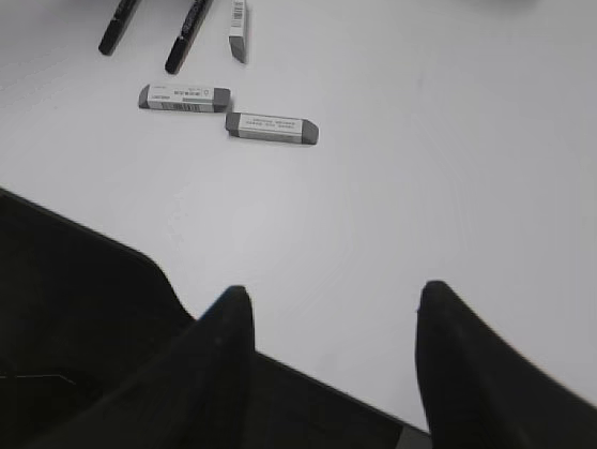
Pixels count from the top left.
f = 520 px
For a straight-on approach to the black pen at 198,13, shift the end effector ten centimetres to the left and five centimetres up.
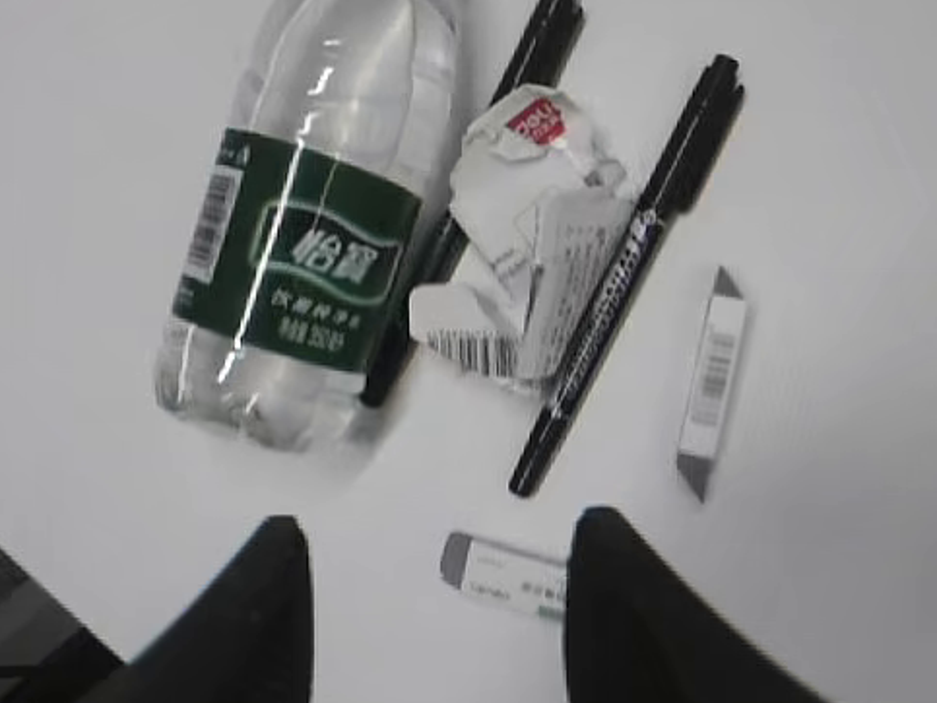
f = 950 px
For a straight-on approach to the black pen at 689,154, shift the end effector seven centimetres to the right and two centimetres up.
